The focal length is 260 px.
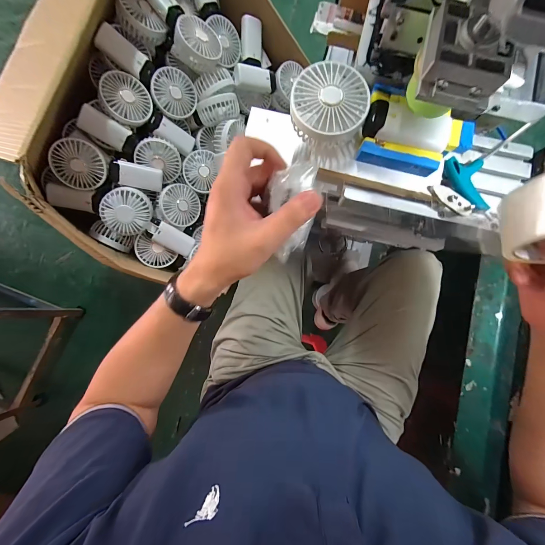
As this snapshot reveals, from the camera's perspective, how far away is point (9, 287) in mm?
1132

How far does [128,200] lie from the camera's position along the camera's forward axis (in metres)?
0.498

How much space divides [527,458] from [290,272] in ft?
1.379

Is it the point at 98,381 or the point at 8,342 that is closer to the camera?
the point at 98,381

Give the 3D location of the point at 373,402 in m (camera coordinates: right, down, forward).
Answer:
(0.194, 0.250, 0.499)

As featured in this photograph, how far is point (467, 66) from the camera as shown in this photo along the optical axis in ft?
0.699

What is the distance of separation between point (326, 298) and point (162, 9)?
0.803m

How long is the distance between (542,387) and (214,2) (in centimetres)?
84.4

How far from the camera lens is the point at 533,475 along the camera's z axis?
0.984ft

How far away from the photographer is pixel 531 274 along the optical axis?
0.277 m

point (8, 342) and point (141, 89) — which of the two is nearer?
point (141, 89)

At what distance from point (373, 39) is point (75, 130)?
52.7 cm

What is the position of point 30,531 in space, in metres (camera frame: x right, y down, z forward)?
(-0.148, 0.159, 0.161)

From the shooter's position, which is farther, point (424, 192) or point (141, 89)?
point (141, 89)

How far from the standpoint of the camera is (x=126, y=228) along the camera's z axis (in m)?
0.508

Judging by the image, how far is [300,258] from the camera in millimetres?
566

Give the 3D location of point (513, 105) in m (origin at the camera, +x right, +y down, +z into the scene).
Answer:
(0.285, -0.198, 0.306)

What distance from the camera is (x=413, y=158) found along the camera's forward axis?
306 mm

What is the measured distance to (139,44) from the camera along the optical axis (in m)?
0.515

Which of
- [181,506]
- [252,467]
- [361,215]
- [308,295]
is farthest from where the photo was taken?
[308,295]

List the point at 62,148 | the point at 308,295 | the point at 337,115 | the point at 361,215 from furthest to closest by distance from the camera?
1. the point at 308,295
2. the point at 62,148
3. the point at 361,215
4. the point at 337,115

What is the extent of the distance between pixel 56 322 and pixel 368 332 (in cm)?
116.8

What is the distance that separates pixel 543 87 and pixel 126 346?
1.934 ft
